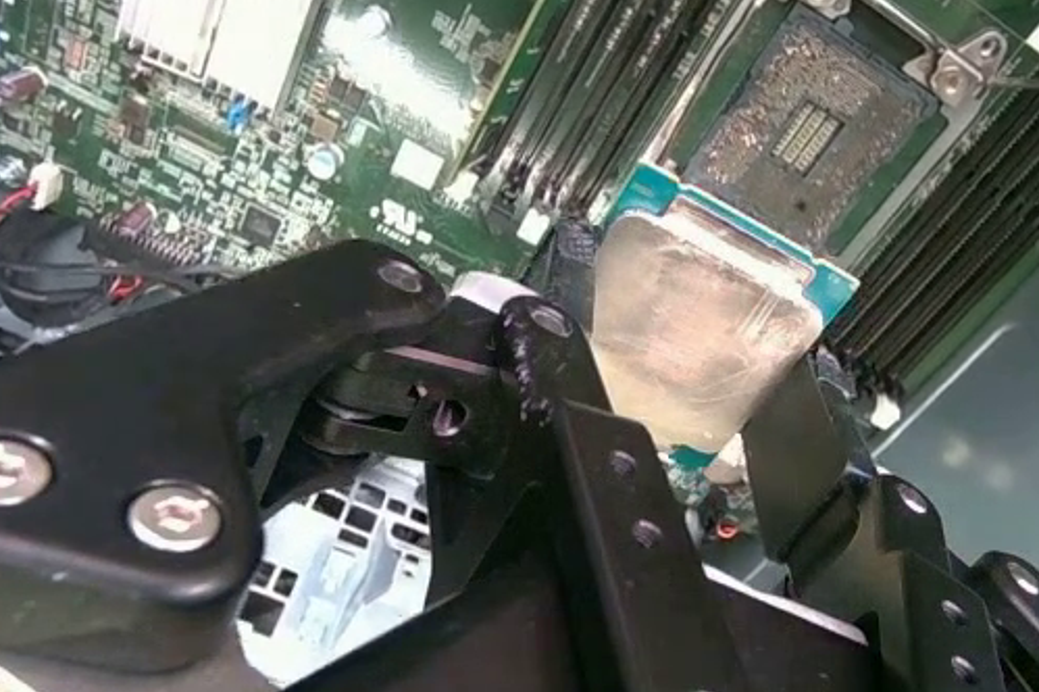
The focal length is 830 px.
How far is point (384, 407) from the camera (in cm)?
10.2
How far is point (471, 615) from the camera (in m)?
0.070
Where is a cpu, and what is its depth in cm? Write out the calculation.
Pixel: (702, 309)
Edges: (595, 265), (779, 376)
Span in the image = sqrt((779 - 595)^2 + (376 - 265)^2) = 215 px
True span ≈ 3.9 cm
Depth = focal length * true span / span in the image = 830 * 3.9 / 215 = 15.1 cm
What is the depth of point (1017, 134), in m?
0.240
